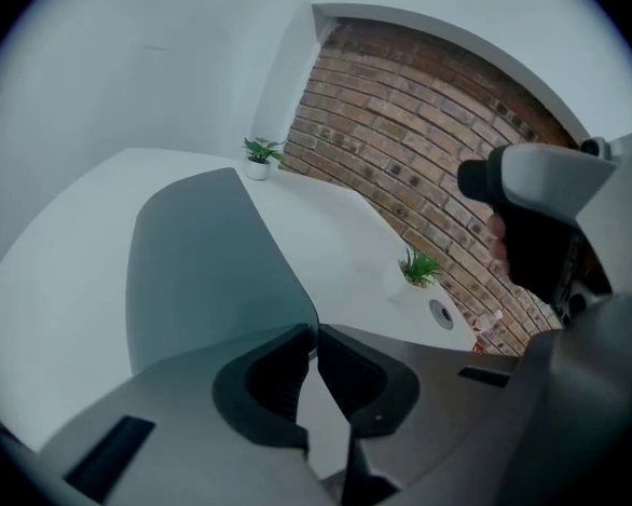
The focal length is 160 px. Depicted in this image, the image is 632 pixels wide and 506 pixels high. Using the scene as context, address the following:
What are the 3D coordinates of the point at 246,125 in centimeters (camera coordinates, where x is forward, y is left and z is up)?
(50.7, 27.6, 50.1)

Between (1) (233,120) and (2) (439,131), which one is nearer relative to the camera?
(2) (439,131)

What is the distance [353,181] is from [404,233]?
0.956 ft

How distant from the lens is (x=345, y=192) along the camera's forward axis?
53.4 centimetres

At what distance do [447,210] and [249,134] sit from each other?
80.1cm

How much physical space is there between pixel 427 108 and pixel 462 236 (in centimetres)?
47.3

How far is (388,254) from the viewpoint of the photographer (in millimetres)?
338

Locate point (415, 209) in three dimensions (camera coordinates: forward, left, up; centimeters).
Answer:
(53.6, -37.0, 15.6)

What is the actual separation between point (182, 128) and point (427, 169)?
0.894 meters

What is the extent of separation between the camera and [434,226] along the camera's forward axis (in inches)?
20.62

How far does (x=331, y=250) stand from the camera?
0.263 metres

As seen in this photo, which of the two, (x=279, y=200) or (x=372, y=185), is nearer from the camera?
(x=279, y=200)

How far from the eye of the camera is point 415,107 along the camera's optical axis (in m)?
0.382

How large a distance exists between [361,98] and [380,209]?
439 millimetres

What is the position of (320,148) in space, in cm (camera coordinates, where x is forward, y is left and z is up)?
(60.6, -2.1, 44.0)

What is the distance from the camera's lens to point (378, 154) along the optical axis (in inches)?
20.42

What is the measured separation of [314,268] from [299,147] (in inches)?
26.03

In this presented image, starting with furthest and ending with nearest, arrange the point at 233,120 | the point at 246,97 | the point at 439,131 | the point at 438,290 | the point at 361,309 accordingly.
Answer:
the point at 233,120, the point at 246,97, the point at 439,131, the point at 438,290, the point at 361,309

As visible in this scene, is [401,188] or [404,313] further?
[401,188]

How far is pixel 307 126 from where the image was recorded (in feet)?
1.932

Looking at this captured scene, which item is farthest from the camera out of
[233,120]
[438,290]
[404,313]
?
[233,120]

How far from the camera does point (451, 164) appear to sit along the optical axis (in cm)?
41.1

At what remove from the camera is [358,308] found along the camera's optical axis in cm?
20.0
